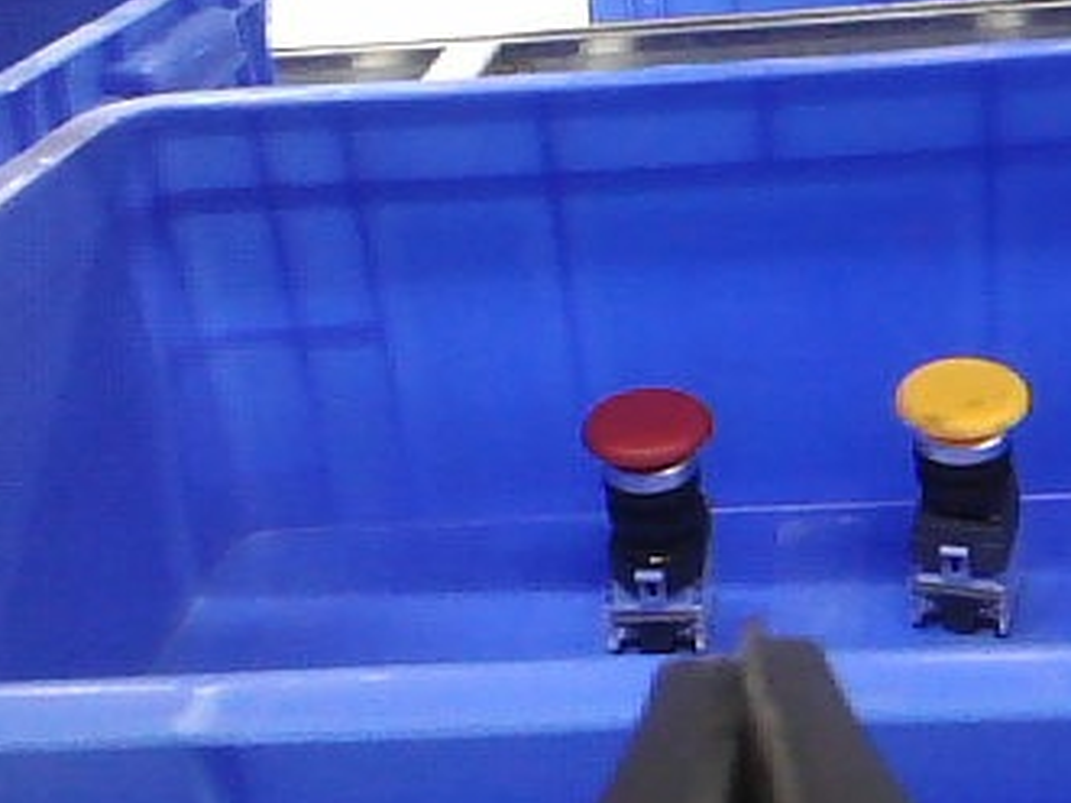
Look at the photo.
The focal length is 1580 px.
<question>What would you say the width of the red button is?</question>
<answer>1.5 inches</answer>
<question>Any idea how far the box seen at (1046,775) is from the red button seen at (648,435)?</question>
<answer>9.7 inches</answer>
<question>Depth estimate for the red button, please.</question>
<answer>17.6 inches</answer>
